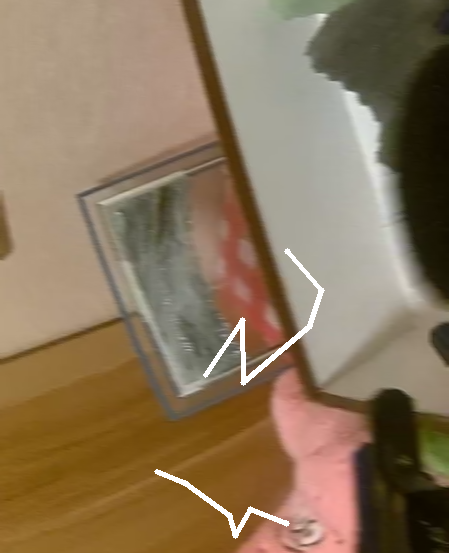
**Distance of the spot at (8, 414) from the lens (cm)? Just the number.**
50.9

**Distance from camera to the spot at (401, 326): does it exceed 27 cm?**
yes

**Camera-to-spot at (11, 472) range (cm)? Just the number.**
46.1

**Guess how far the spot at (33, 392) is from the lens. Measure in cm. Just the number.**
53.4

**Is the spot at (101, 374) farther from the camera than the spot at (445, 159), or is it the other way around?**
spot at (101, 374)

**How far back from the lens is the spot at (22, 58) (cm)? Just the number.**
37.3

